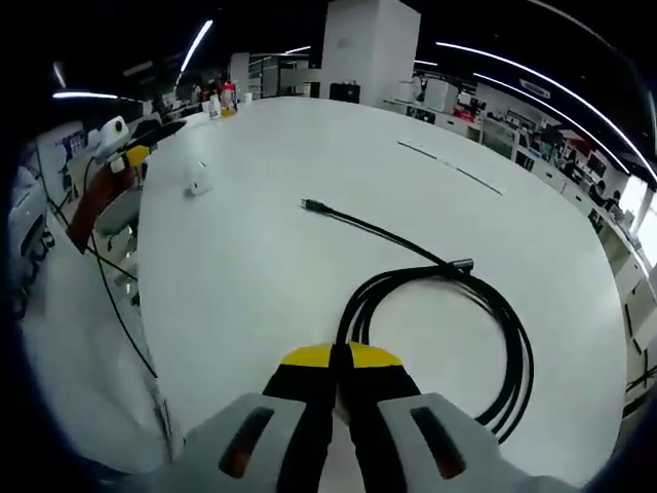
If I drew a straight line from point [473, 333] to point [468, 115], how long would it be? Use millimetres. No need to be exact. Answer in JSON.
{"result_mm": 3276}
If I drew a straight line from point [163, 285] to point [187, 276], how long would it be? Use millimetres. No need to be exact. Answer in JSON.
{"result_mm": 29}
If I drew a straight line from point [166, 318] to point [457, 213], how long would it be? Use millimetres. No need to be exact. Answer in JSON.
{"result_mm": 358}
What's the depth to point [187, 276]? Use millimetres. No need to be exact. Answer in JSON.
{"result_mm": 163}
Estimate how far from the lens point [457, 213] is. Use millimetres. No need to be exact. Answer in JSON.
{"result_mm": 273}
What's the depth to point [163, 285]? Use millimetres. No need to be exact. Answer in JSON.
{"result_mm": 152}
Which is further into the scene, point [473, 333] or point [291, 116]? Answer in JSON.
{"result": "point [291, 116]"}
